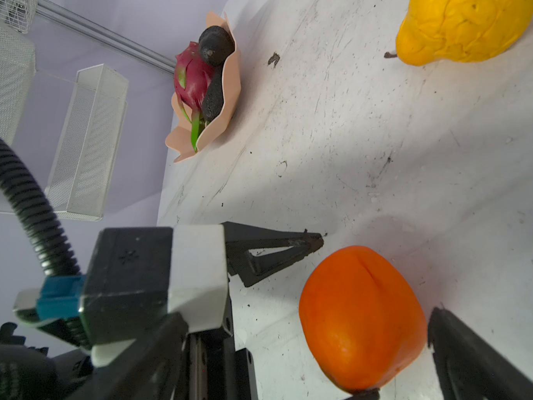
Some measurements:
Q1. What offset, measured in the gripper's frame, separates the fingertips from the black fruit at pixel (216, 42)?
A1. 13.4 centimeters left, 8.2 centimeters up and 37.3 centimeters forward

